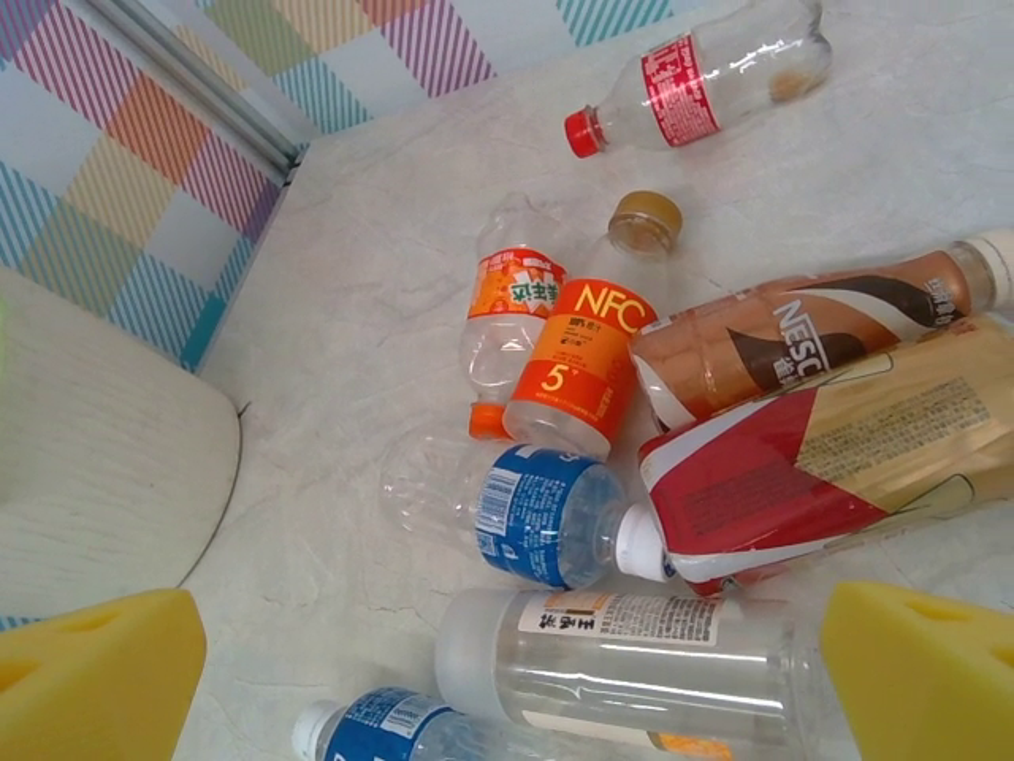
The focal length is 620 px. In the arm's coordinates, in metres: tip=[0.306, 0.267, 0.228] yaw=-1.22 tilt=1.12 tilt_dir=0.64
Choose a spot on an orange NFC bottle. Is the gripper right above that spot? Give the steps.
Orange NFC bottle: pixel (575, 389)
Going straight down, the gripper lands at: (757, 710)
Offset right in the image ≈ -0.052 m
Offset up in the image ≈ 0.141 m
Image right, in the arm's axes = (cos(yaw), sin(yaw)) = (cos(-1.22), sin(-1.22)) = (0.344, -0.939)
Image up, in the arm's axes = (-sin(yaw), cos(yaw)) = (0.939, 0.344)
Move = offset right × image right + offset up × image up = -0.052 × (0.344, -0.939) + 0.141 × (0.939, 0.344) = (0.115, 0.097) m
Goal = tip + move = (0.306, 0.267) + (0.115, 0.097) = (0.421, 0.364) m
Distance to move = √(0.115² + 0.097²) = 0.150 m
Lined up (within 0.02 m)? 0.150 ≥ 0.02, so no
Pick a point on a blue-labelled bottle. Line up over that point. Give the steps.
Blue-labelled bottle: pixel (547, 514)
Going straight down, the gripper lands at: (757, 710)
Offset right in the image ≈ -0.069 m
Offset up in the image ≈ 0.080 m
Image right, in the arm's axes = (cos(yaw), sin(yaw)) = (cos(-1.22), sin(-1.22)) = (0.344, -0.939)
Image up, in the arm's axes = (-sin(yaw), cos(yaw)) = (0.939, 0.344)
Move = offset right × image right + offset up × image up = -0.069 × (0.344, -0.939) + 0.080 × (0.939, 0.344) = (0.051, 0.092) m
Goal = tip + move = (0.306, 0.267) + (0.051, 0.092) = (0.357, 0.359) m
Distance to move = √(0.051² + 0.092²) = 0.105 m
Lined up to begin with (within 0.02 m)? 0.105 ≥ 0.02, so no
